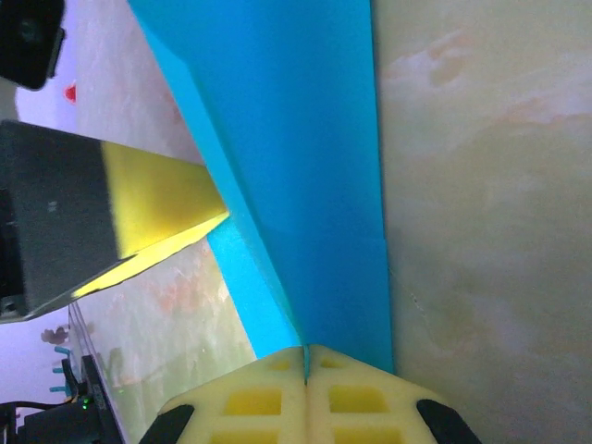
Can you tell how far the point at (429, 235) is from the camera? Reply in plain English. The distance from the camera to the point at (429, 235) is 0.075 m.
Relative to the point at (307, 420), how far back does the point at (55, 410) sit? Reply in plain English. Seen from the camera, the point at (55, 410) lies further off than the point at (307, 420) by about 0.297 m.
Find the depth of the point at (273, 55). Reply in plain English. The estimated depth of the point at (273, 55) from the camera is 0.081 m.
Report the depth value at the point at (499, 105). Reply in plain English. From the lens, the point at (499, 105) is about 0.063 m away.
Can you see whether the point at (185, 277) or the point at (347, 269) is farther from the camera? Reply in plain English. Comparing how far the point at (185, 277) and the point at (347, 269) are from the camera, the farther is the point at (185, 277).
